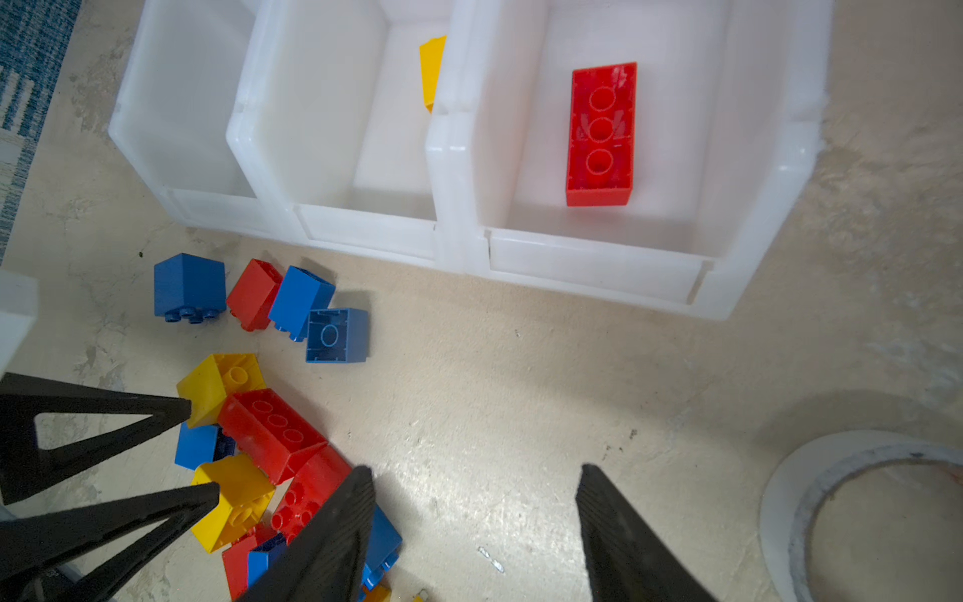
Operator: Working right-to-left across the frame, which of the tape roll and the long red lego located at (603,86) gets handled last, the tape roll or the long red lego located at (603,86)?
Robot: the long red lego
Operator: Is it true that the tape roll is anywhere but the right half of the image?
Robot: no
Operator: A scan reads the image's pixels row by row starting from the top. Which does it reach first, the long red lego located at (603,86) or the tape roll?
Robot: the long red lego
